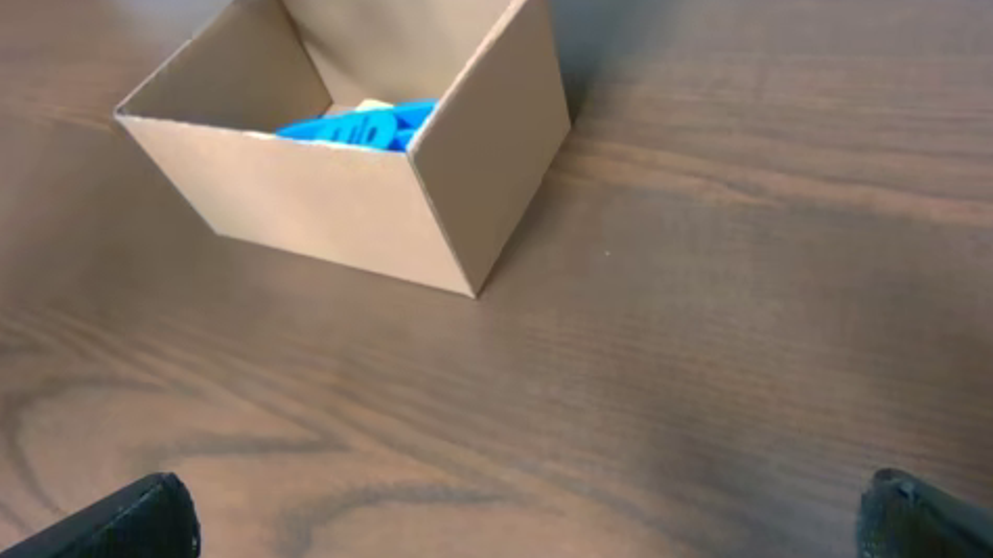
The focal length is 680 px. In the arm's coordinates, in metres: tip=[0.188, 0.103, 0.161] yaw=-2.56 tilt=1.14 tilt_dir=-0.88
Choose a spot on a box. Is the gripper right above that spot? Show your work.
Box: pixel (310, 199)
Where the gripper would land: below the image
Offset right in the image ≈ -0.134 m
Offset up in the image ≈ 0.213 m
Image right, in the arm's axes = (cos(yaw), sin(yaw)) = (cos(-2.56), sin(-2.56)) = (-0.836, -0.549)
Image up, in the arm's axes = (-sin(yaw), cos(yaw)) = (0.549, -0.836)
Move = offset right × image right + offset up × image up = -0.134 × (-0.836, -0.549) + 0.213 × (0.549, -0.836) = (0.229, -0.105) m
Goal = tip + move = (0.188, 0.103) + (0.229, -0.105) = (0.417, -0.002) m
Distance to move = √(0.229² + (-0.105)²) = 0.252 m
Lined up (within 0.02 m)? 0.252 ≥ 0.02, so no
